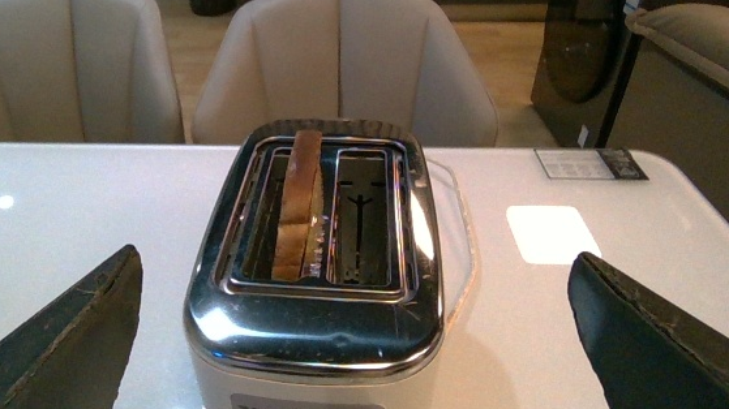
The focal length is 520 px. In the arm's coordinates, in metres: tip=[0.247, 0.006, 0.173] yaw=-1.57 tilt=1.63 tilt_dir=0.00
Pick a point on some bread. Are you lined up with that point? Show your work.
Bread: at (301, 203)
Going straight down, the gripper lands: below the picture
Gap right in the picture ≈ -0.018 m
Gap up in the picture ≈ 0.204 m
Picture right, in the arm's axes = (cos(yaw), sin(yaw)) = (cos(-1.57), sin(-1.57)) = (0.001, -1.000)
Picture up, in the arm's axes = (-sin(yaw), cos(yaw)) = (1.000, 0.001)
Move = gap right × picture right + gap up × picture up = -0.018 × (0.001, -1.000) + 0.204 × (1.000, 0.001) = (0.204, 0.018) m
New position = tip + move = (0.247, 0.006) + (0.204, 0.018) = (0.451, 0.024) m
Distance to move = √(0.204² + 0.018²) = 0.205 m
Lined up (within 0.02 m)? 0.205 ≥ 0.02, so no
